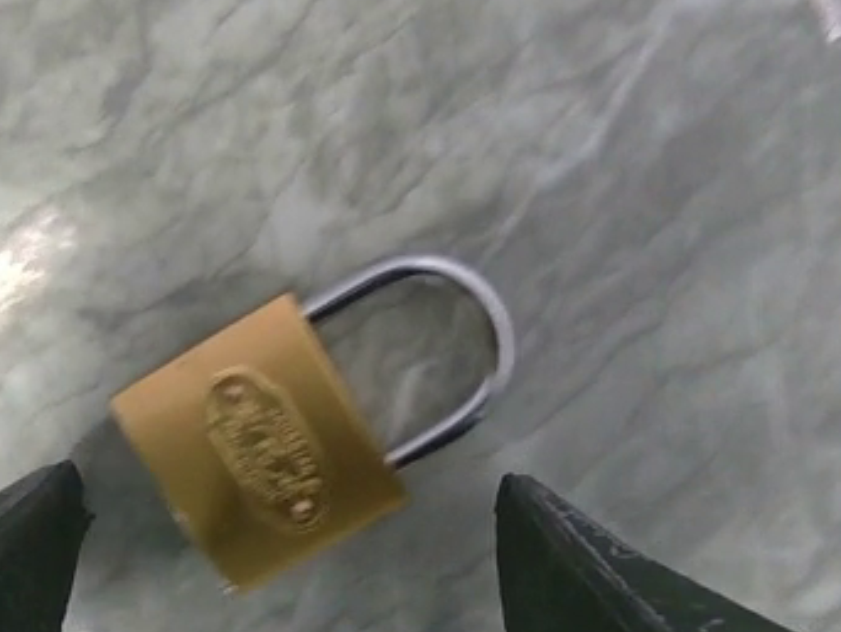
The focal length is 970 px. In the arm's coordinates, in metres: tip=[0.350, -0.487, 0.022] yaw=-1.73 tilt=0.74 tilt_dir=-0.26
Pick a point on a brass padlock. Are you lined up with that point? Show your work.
Brass padlock: at (247, 429)
Where the gripper would land if lowered vertically: (285, 494)
Error right in the picture: about -0.006 m
Error up in the picture: about 0.012 m
Picture right, in the arm's axes = (cos(yaw), sin(yaw)) = (cos(-1.73), sin(-1.73)) = (-0.159, -0.987)
Picture up, in the arm's axes = (-sin(yaw), cos(yaw)) = (0.987, -0.159)
Move = error right * picture right + error up * picture up = -0.006 * (-0.159, -0.987) + 0.012 * (0.987, -0.159) = (0.013, 0.004) m
Target = tip + move = (0.350, -0.487) + (0.013, 0.004) = (0.363, -0.483) m
Length of the move = sqrt(0.013^2 + 0.004^2) = 0.014 m
Lined up (within 0.02 m)? 0.014 < 0.02, so yes
